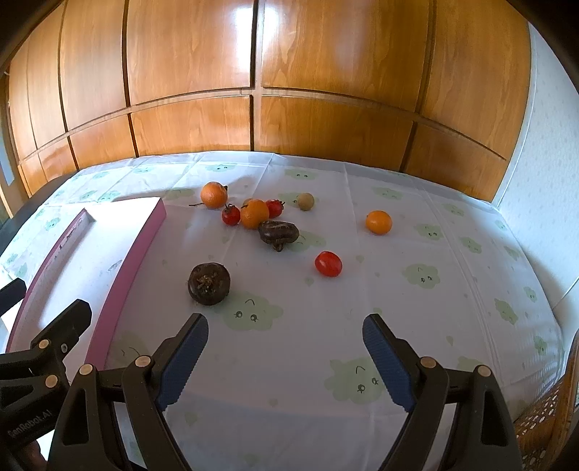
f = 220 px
distance camera the pale small fruit @ <305, 201>
Use a full sentence.
Answer:
The z-distance from the camera to the pale small fruit @ <305, 201> is 0.330 metres.
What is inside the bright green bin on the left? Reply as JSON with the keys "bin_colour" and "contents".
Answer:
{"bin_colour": "white inside with a purple rim, not bright green", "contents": "nothing visible"}
How far away does the dark wrinkled fruit @ <278, 233> sit from the point where this was shot? Use a full sentence.
Answer:
The dark wrinkled fruit @ <278, 233> appears at a camera distance of 0.254 metres.
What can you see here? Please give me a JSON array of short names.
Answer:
["orange fruits", "small red fruits", "dark round fruits", "small greenish-brown round item", "white bin with a purple rim", "pale patterned cloth", "wooden panels", "black gripper fingers"]
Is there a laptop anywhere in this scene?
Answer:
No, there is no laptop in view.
How much distance lies between the red tomato @ <328, 263> and the pale small fruit @ <305, 201>, point to point? Use a full sentence.
Answer:
Taking depth into account, the red tomato @ <328, 263> and the pale small fruit @ <305, 201> are 0.128 metres apart.
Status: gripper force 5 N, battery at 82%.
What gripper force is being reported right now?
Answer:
The reported gripper force is 5 N.
In this picture, how far from the camera is the wooden panelled wall @ <253, 71>? Use a full sentence.
Answer:
The depth of the wooden panelled wall @ <253, 71> is 0.371 metres.
